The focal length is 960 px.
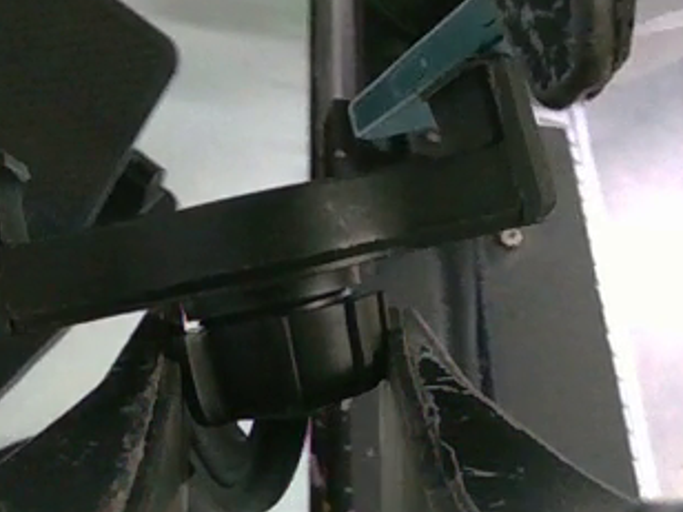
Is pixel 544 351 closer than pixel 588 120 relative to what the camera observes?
Yes

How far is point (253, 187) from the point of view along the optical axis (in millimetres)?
396

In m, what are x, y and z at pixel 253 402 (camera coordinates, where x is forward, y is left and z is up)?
(0.102, 0.009, -0.015)

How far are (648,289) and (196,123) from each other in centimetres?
21.5

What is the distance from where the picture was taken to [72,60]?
264 millimetres

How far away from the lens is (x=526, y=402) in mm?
379

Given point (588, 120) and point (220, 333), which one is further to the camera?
point (588, 120)

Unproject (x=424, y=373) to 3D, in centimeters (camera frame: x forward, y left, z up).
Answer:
(11.0, -0.9, -1.3)

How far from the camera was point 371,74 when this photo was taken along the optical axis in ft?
1.445

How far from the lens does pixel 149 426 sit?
9.4 centimetres

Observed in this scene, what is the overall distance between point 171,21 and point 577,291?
21.6cm

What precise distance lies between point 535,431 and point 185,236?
0.285 meters

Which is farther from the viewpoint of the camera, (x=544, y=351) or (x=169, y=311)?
(x=544, y=351)

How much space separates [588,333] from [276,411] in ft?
1.031

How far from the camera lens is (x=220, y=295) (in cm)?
12.2

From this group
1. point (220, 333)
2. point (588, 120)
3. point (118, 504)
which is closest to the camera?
point (118, 504)

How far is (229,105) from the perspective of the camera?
0.413 m

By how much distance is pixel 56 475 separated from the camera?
82 millimetres

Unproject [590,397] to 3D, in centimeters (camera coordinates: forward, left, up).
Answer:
(39.1, -10.1, -5.7)

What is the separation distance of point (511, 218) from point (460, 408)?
0.032 meters

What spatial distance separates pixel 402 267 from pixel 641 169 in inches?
6.09

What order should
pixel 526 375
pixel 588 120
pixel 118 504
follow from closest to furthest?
pixel 118 504, pixel 526 375, pixel 588 120

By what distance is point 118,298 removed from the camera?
0.374 feet
